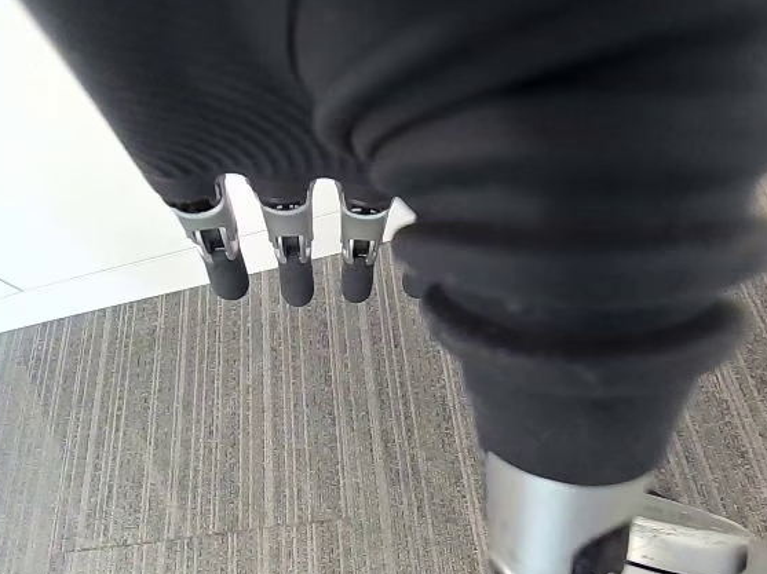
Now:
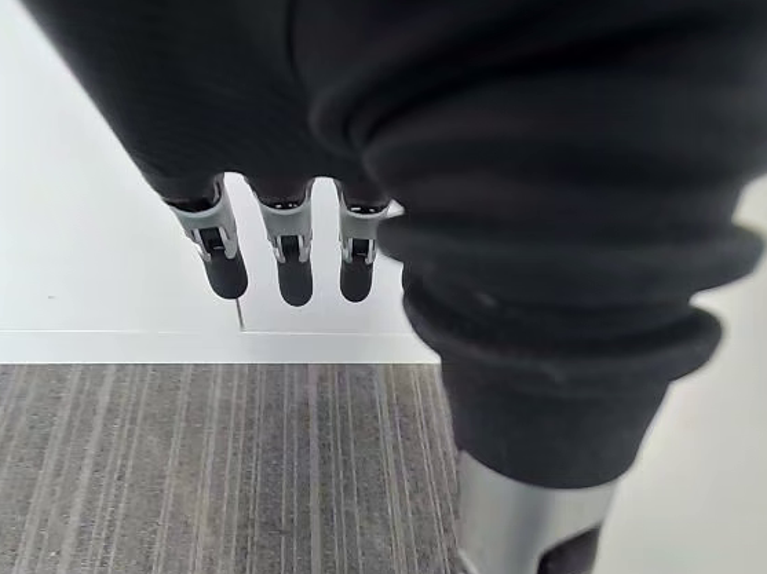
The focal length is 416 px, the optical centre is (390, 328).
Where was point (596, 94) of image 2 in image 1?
on the gripper
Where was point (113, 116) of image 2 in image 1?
on the gripper
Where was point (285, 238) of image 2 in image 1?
on the gripper
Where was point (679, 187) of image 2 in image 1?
on the gripper
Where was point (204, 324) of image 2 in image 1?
hidden
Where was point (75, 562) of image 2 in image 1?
[384, 417]
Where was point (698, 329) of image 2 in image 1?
on the gripper
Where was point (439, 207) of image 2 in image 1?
on the gripper
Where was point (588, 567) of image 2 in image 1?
on the gripper
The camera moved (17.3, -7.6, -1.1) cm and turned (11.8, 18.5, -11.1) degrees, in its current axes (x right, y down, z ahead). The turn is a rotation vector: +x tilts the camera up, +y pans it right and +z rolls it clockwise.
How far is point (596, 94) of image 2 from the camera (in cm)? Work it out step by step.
Match in image 1: it moves with the camera, so can't triangulate
Depth ≈ 4.2 cm
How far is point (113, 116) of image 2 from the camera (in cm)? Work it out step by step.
Match in image 1: it moves with the camera, so can't triangulate
Depth ≈ 7.3 cm
